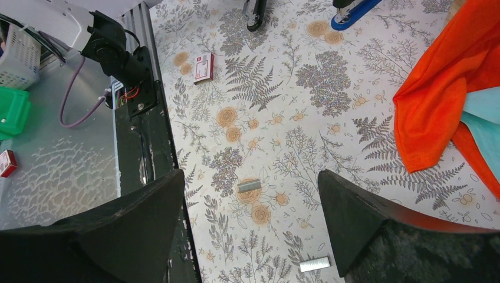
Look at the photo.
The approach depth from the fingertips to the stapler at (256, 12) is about 44 centimetres.
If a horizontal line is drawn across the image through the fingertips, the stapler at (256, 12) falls above it.
